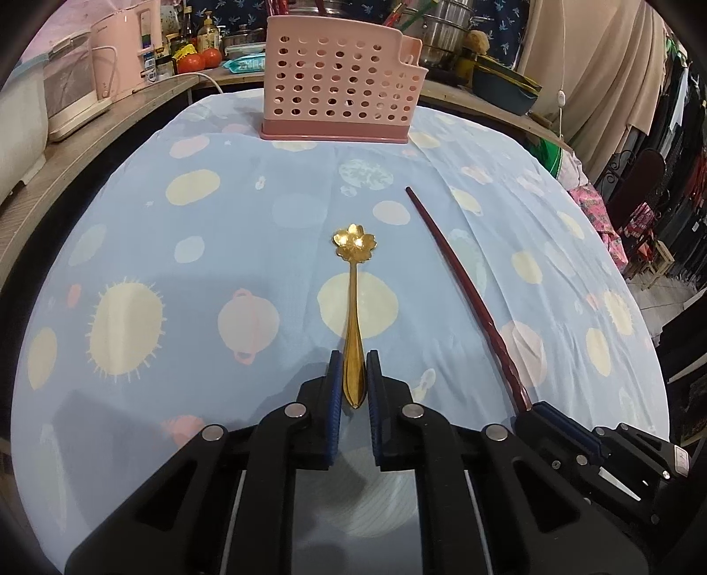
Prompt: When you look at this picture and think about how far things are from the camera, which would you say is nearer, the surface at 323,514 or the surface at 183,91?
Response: the surface at 323,514

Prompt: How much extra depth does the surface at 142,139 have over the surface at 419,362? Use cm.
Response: approximately 13.5 cm

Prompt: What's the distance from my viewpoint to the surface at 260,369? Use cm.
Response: approximately 12.3 cm

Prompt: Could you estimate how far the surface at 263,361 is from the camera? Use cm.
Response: approximately 12.6 cm

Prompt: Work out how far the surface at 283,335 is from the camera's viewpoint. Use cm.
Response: approximately 13.6 cm

